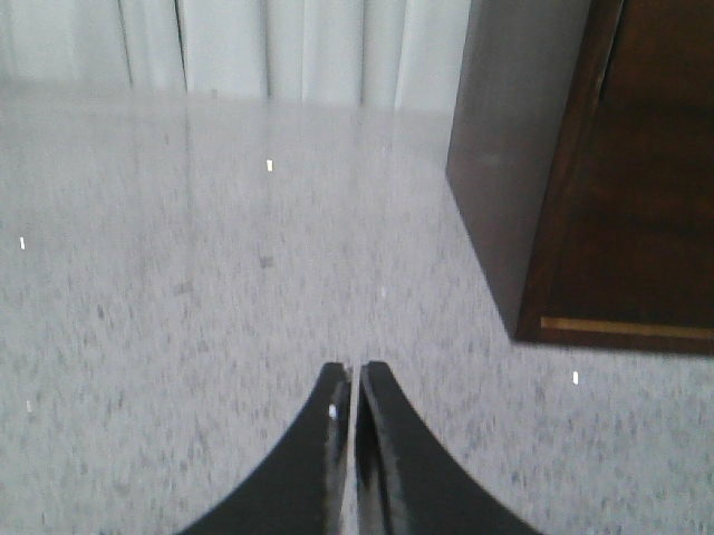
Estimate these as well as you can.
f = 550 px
[request] Please compare the spot at pixel (430, 512) and the spot at pixel (238, 239) and say which is nearer to the camera.
[reply] the spot at pixel (430, 512)
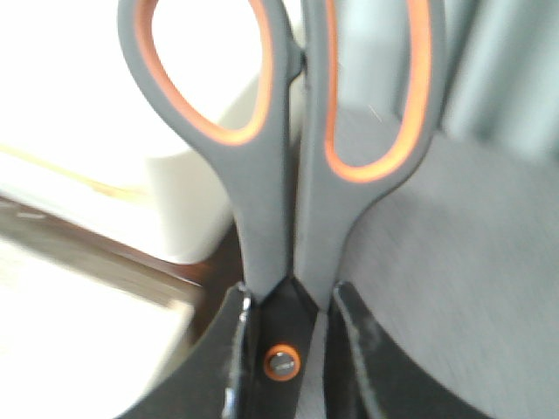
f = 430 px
[request] Please compare the spot at pixel (134, 50) and the spot at pixel (145, 264) and say which is nearer to the camera.
[reply] the spot at pixel (134, 50)
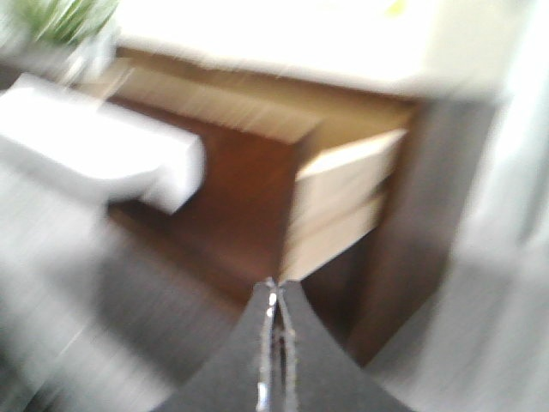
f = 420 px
[request] Please compare the spot at pixel (519, 389) and the spot at pixel (395, 229) and say which is nearer to the camera.
[reply] the spot at pixel (395, 229)
